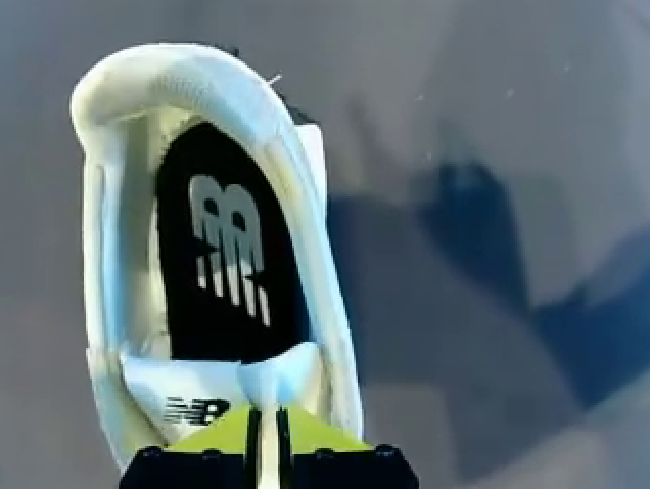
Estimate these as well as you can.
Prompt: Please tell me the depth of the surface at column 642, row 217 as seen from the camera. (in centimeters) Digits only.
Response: 22.9

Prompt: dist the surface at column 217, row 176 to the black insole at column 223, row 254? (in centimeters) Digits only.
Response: 3.0

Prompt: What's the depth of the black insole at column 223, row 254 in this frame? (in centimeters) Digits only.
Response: 16.3

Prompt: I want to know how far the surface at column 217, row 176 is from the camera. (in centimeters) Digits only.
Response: 15.8

